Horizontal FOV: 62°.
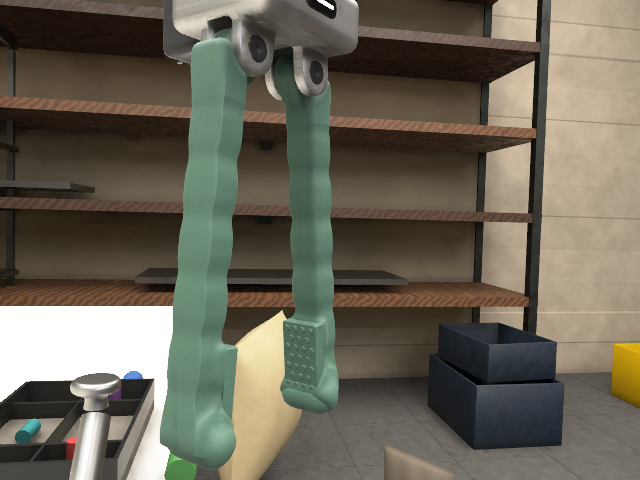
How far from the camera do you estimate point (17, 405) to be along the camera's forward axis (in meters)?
0.47

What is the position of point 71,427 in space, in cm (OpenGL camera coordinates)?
(-21.3, -16.1, -45.4)

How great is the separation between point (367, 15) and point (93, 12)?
1.63 metres

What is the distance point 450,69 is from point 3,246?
9.133 feet

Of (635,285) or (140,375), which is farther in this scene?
(635,285)

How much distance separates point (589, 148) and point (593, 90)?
0.40 metres

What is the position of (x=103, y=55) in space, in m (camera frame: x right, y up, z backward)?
(-1.245, 1.061, -3.045)

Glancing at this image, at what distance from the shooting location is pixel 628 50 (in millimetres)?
3696

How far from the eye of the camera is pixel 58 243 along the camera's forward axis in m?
3.05

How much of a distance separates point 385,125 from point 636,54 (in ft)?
7.46

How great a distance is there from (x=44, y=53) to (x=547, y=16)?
276.3 cm

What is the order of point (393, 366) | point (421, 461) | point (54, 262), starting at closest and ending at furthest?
point (421, 461)
point (54, 262)
point (393, 366)

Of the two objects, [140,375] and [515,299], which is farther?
[515,299]

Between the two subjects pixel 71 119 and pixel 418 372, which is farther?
pixel 418 372

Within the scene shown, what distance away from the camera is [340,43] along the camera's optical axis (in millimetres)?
205

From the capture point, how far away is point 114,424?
0.47m

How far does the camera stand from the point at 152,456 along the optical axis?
0.43 meters

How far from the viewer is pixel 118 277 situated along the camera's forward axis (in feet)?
10.22

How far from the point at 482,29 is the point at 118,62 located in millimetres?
2270

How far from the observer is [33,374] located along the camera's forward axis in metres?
0.63

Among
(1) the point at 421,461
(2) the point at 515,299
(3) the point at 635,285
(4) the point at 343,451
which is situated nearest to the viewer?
(1) the point at 421,461

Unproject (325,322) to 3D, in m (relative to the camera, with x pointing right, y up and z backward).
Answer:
(0.002, -0.036, -0.229)

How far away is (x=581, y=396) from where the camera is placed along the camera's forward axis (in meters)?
3.23
